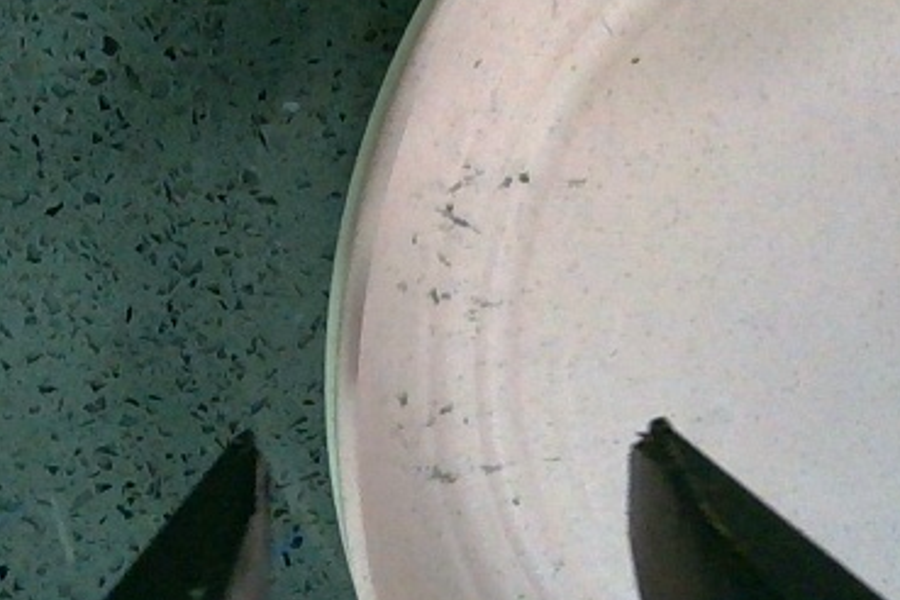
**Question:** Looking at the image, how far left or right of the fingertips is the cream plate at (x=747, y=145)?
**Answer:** Should be 63 mm right.

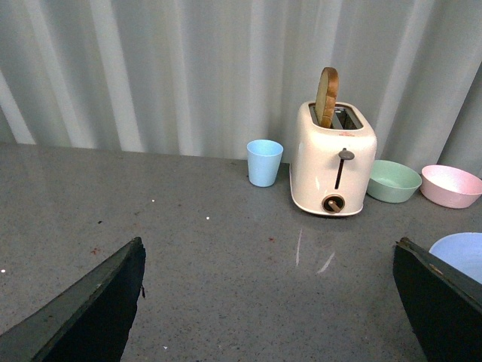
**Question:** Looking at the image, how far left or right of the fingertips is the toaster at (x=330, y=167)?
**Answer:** Should be 142 mm right.

